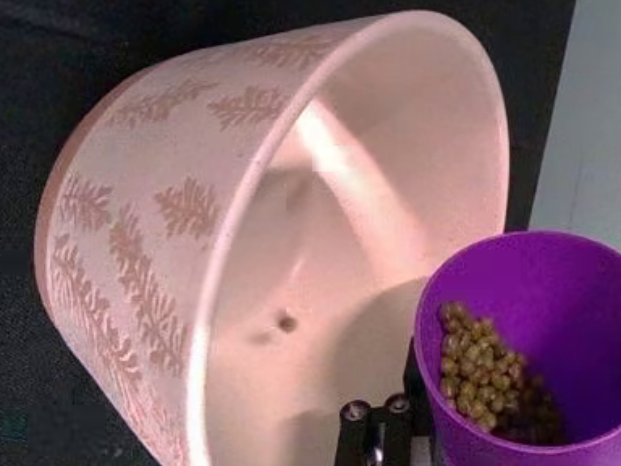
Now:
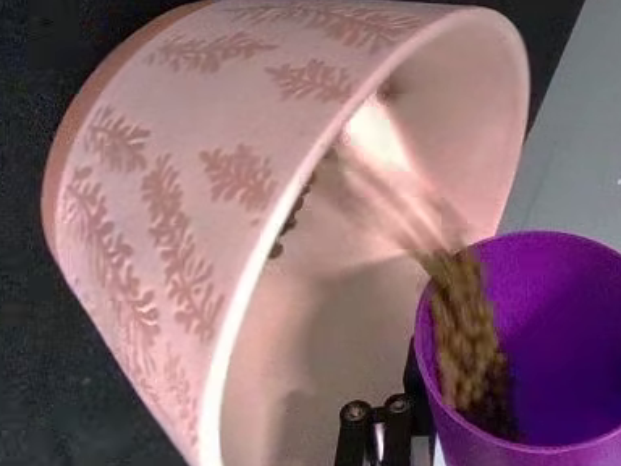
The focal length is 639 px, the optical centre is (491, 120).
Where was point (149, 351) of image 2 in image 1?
[137, 399]
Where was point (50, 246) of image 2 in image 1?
[52, 320]
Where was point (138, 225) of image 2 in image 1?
[110, 278]
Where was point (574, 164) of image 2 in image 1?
[606, 170]
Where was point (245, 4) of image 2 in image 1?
[198, 54]
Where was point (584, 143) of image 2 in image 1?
[611, 147]
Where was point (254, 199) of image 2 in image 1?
[202, 227]
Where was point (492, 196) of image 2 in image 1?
[489, 203]
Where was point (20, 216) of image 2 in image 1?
[17, 295]
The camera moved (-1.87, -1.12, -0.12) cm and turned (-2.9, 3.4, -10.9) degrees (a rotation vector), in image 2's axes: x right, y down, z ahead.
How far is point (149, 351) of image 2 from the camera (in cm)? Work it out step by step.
Same point in image 1: (137, 399)
Lens distortion: small
Without the rotation = (137, 399) rotated by (2.9, -3.4, 10.9) degrees = (48, 295)
Parallax in x = 48 - 149 = -101 px
Pixels from centre = 48 - 491 = -443 px
Depth = (focal length · move right - pixels from centre · move ahead) / parallax = (639 · (-1.87) - (-443) · (-0.12)) / (-101) = (-1194.93 - 53.16) / (-101) = -1248.09 / (-101) = 12.4 cm
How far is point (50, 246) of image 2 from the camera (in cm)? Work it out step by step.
Same point in image 1: (52, 320)
Lens distortion: small
Without the rotation = (52, 320) rotated by (2.9, -3.4, 10.9) degrees = (-29, 201)
Parallax in x = -29 - 50 = -79 px
Pixels from centre = -29 - 491 = -520 px
Depth = (focal length · move right - pixels from centre · move ahead) / parallax = (639 · (-1.87) - (-520) · (-0.12)) / (-79) = (-1194.93 - 62.4) / (-79) = -1257.33 / (-79) = 15.9 cm
